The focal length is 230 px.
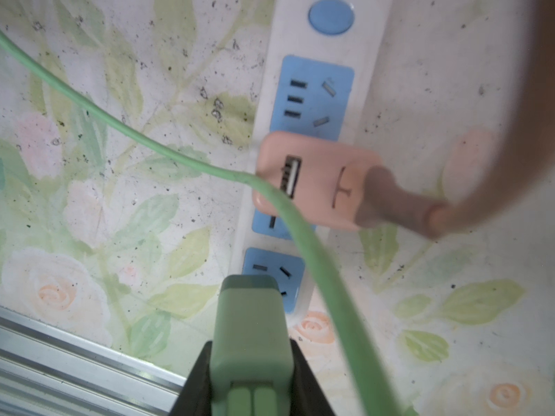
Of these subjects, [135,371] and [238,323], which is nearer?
[238,323]

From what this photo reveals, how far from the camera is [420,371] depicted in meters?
0.183

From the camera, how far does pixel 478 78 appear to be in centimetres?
14.9

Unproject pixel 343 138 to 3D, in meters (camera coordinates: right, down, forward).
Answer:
(0.031, -0.032, 0.122)

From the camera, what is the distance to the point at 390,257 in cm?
16.6

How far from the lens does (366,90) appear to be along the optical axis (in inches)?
4.67

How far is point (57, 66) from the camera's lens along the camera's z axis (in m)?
0.132

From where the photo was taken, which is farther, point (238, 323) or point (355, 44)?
point (355, 44)

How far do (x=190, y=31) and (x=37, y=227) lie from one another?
163mm

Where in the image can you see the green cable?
[140, 140]

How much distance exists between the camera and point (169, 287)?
0.528ft

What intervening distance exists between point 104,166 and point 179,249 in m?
0.071

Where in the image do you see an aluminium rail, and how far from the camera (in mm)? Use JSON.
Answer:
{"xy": [32, 342], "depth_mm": 165}

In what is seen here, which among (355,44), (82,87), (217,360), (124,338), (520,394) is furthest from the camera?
(520,394)

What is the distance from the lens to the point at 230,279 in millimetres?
99

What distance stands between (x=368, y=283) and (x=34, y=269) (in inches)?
9.67

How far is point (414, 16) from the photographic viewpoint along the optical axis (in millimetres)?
141

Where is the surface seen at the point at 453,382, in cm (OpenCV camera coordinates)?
(13.1, 12.4, 18.6)

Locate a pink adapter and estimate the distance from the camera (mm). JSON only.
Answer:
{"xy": [317, 180], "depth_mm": 77}

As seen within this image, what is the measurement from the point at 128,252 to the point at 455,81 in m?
0.227

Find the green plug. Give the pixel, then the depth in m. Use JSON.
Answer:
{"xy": [250, 321], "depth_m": 0.079}
